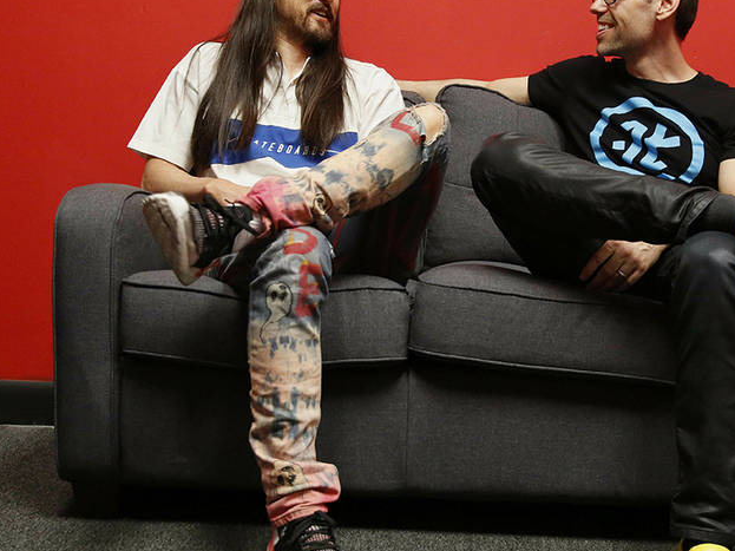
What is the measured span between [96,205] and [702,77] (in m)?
1.27

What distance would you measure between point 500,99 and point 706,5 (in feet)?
2.24

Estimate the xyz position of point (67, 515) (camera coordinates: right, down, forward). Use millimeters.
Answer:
(-533, 430, 1551)

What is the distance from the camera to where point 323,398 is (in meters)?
1.45

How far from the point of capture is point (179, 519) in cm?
153

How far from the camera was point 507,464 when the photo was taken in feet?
4.68

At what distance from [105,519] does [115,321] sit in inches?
14.4

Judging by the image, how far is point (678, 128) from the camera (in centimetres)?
163

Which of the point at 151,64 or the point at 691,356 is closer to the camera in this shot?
the point at 691,356

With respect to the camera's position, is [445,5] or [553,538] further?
[445,5]

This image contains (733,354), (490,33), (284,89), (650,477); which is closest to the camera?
(733,354)

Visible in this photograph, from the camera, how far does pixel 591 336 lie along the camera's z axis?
1356mm

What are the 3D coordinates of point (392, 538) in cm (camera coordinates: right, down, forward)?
(4, 46, 143)

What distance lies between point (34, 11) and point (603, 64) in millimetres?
1472

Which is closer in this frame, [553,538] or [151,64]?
[553,538]

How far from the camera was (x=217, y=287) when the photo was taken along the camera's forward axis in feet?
4.67

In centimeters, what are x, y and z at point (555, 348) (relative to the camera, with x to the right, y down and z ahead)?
(32, 12, 137)

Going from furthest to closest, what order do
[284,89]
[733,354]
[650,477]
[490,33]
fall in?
[490,33] → [284,89] → [650,477] → [733,354]

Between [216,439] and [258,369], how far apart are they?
0.27 m

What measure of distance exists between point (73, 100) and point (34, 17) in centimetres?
23

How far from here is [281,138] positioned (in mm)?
1638

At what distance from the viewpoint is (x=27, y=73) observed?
2.26 m

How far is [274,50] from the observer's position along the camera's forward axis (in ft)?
5.73
